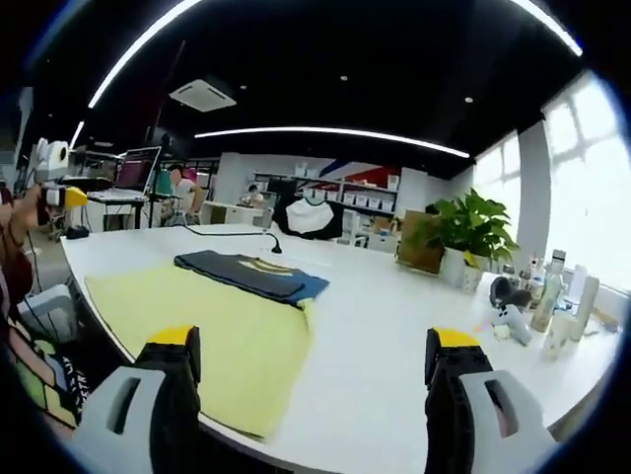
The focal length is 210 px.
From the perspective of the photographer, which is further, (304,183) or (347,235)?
(304,183)

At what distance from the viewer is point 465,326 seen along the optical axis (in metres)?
0.305

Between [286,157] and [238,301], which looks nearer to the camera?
[238,301]

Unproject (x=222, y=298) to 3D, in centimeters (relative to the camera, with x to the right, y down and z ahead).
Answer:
(-14.9, 10.2, 30.7)

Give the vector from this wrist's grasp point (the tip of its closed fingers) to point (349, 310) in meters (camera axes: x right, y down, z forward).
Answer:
(0.054, 0.079, 0.228)

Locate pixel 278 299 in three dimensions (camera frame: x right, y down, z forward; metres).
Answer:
(-0.059, 0.108, 0.340)

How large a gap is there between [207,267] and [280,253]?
320 mm

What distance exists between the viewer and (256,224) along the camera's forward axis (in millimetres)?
4101

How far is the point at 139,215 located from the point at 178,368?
1152mm

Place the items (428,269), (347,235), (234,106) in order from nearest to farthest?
(428,269)
(347,235)
(234,106)

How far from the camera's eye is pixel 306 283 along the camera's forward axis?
0.441 m

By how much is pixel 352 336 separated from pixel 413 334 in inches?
4.29

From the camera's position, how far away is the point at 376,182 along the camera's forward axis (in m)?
5.072

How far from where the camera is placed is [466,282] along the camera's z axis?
54.4 centimetres

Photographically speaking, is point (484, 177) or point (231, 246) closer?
point (231, 246)

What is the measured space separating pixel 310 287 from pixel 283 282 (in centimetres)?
5.7

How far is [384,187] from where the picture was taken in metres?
5.010

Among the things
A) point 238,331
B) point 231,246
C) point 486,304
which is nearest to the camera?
point 238,331

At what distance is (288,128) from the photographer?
3.827m

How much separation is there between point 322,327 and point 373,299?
0.585ft

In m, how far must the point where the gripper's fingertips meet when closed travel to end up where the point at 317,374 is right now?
0.105

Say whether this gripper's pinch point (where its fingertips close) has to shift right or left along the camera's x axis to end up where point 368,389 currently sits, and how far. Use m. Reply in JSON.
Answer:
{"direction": "right", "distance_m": 0.044}

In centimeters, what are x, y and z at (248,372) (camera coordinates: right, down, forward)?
(-6.3, 13.5, 16.6)

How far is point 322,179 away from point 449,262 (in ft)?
16.636

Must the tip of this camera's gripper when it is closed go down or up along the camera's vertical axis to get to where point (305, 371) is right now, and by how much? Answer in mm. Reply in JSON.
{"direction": "down", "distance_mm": 86}

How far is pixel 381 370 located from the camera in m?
0.195

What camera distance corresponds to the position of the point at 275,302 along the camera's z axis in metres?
0.338
